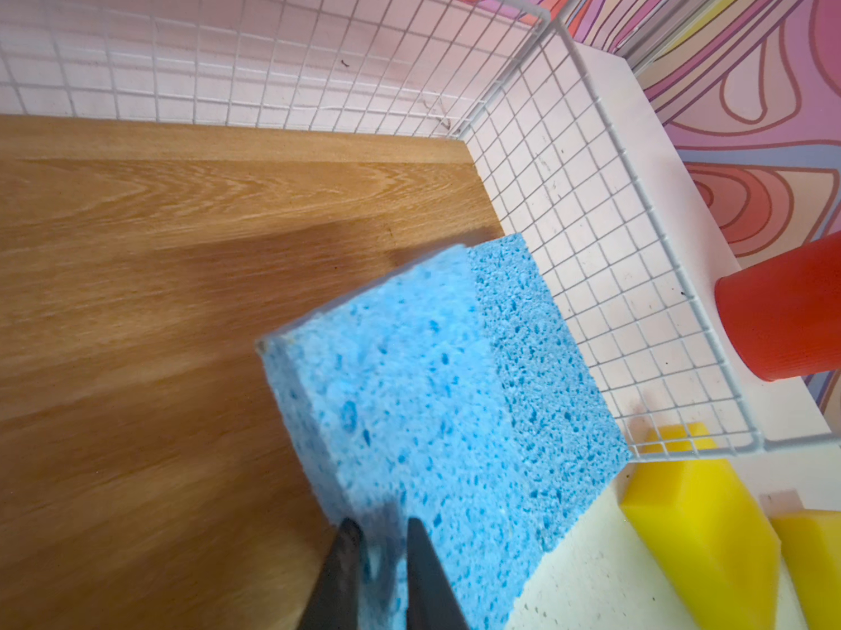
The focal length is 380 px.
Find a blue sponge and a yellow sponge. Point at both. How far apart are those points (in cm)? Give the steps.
Blue sponge: at (449, 422), depth ≈ 12.0 cm
Yellow sponge: at (702, 526), depth ≈ 19.5 cm
Offset across the image ≈ 16.1 cm
Depth offset = 19.5 − 12.0 = 7.5 cm
Total distance = √(offset across the image² + depth offset²) = √(16.1² + 7.5²) = 17.8 cm
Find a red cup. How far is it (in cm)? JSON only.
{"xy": [814, 310], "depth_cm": 31.3}
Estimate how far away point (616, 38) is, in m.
0.513
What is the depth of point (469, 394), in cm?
13.1
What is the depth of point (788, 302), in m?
0.326
